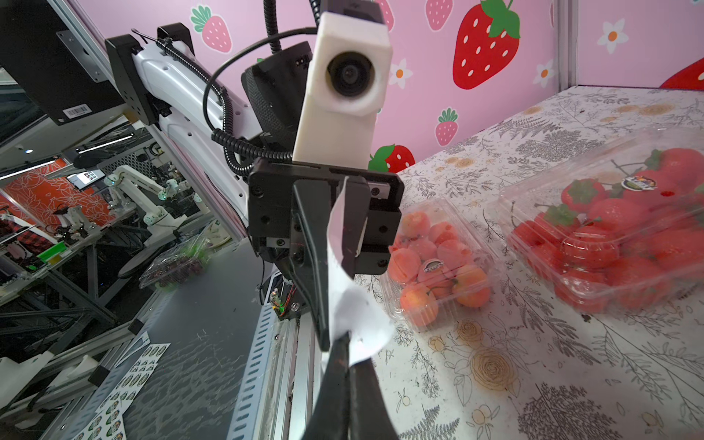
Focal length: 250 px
Taking the large peach-pink punnet near (437, 262) as the fixed target, in which direction, right or left, must the strawberry punnet near (618, 229) travel within the frame?
left

Does forward motion of 90 millimeters put the gripper's fingertips on the far side of the point level with the strawberry punnet near (618, 229)? (yes/no)
No

Say the robot moves its gripper 100 millimeters forward in the direction it's pointing. Would the fingertips end up short of where they'd be level with the large peach-pink punnet near (437, 262)? (yes/no)
Yes

